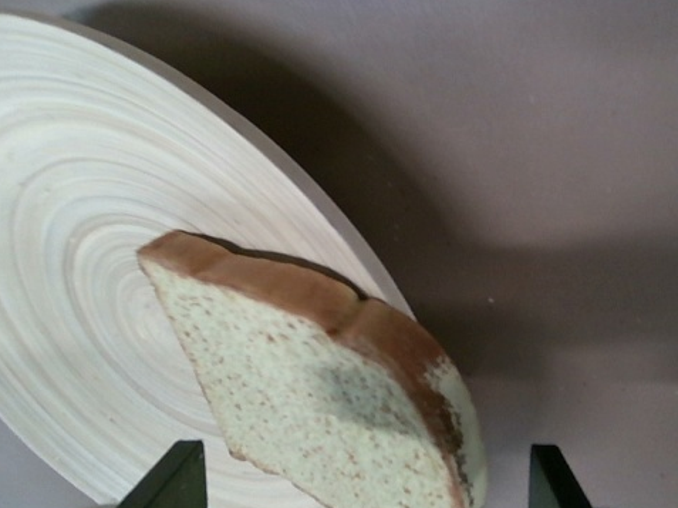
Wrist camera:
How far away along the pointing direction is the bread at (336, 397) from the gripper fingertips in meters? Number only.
0.009
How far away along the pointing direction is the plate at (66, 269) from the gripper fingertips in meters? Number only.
0.107
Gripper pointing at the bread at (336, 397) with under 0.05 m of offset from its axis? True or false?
true
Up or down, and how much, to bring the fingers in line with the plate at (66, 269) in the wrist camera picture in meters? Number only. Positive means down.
-0.041
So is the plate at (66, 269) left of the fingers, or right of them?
left
